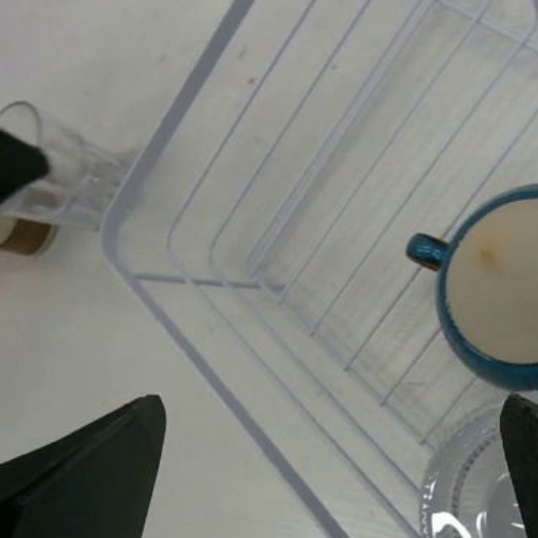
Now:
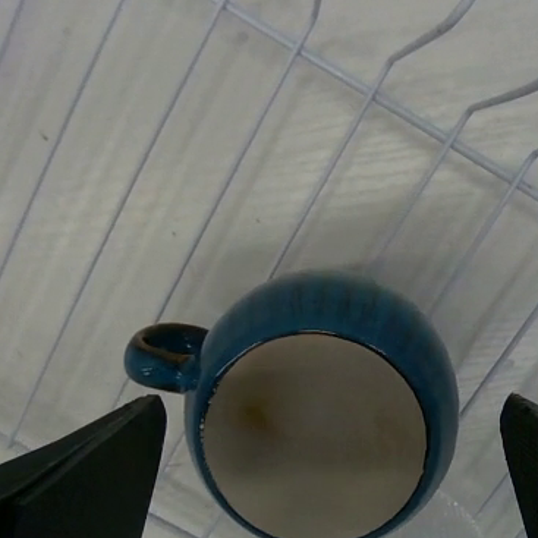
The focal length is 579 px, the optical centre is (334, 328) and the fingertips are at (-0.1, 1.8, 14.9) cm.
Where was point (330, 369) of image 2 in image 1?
out of view
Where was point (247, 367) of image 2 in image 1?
[487, 222]
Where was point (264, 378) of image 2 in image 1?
[498, 229]
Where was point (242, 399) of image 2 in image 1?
[480, 245]
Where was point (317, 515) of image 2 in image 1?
[518, 337]
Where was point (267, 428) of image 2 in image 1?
[493, 266]
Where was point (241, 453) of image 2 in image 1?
[472, 283]
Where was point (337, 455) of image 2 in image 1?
out of view
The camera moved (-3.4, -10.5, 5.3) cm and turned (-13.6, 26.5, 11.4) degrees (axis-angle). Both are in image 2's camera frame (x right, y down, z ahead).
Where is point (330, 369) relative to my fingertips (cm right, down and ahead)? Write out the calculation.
Match in image 1: out of view, so can't triangulate
Depth by eye ≈ 15.3 cm
Right of the camera = (x - centre x) × depth / focal length = (330 - 334) × 15.3 / 579 = -0.1 cm
Down from the camera = (y - centre y) × depth / focal length = (369 - 328) × 15.3 / 579 = 1.1 cm
Offset = (right, down, depth) - fingertips = (-0.1, 1.1, 15.3) - (-0.1, 1.8, 14.9) = (0.0, -0.7, 0.4) cm
Between the fingers? maybe
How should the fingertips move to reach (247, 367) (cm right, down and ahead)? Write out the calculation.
Match in image 1: (487, 222)
Lens distortion: small
Corrected for the turn = (487, 222) rotated by (13.6, -26.5, -11.4) degrees = (175, 67)
Parallax in y = 67 - 367 = -300 px
Pixels from centre = 67 - 328 = -261 px
Depth = (focal length × move down - pixels from centre × move ahead) / parallax = (579 × (-10.5) - (-261) × 5.3) / (-300) = (-6079.5 - (-1383.3)) / (-300) = -4696.2 / (-300) = 15.7 cm
Right of the camera = (x - centre x) × depth / focal length = (247 - 334) × 15.7 / 579 = -2.4 cm
Down from the camera = (y - centre y) × depth / focal length = (367 - 328) × 15.7 / 579 = 1.1 cm
Offset = (right, down, depth) - fingertips = (-2.4, 1.1, 15.7) - (-0.1, 1.8, 14.9) = (-2.3, -0.7, 0.8) cm
Between the fingers? maybe
